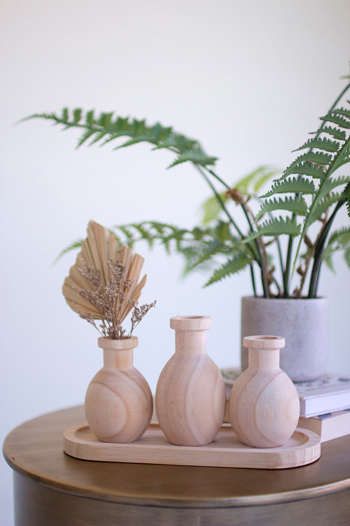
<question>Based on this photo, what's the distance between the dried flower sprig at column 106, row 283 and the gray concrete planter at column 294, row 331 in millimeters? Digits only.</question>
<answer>251</answer>
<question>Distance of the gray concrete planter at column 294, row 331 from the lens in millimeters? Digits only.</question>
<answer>1011</answer>
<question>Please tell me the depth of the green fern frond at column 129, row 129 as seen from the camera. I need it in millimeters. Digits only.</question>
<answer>994</answer>
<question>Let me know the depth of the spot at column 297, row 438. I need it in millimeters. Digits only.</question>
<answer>891</answer>
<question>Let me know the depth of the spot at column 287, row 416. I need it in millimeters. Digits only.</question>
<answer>837</answer>
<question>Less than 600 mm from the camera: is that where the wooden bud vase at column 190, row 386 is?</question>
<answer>No</answer>
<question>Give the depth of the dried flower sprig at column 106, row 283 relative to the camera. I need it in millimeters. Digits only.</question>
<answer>928</answer>
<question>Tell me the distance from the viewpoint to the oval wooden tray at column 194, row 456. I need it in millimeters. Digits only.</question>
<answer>847</answer>
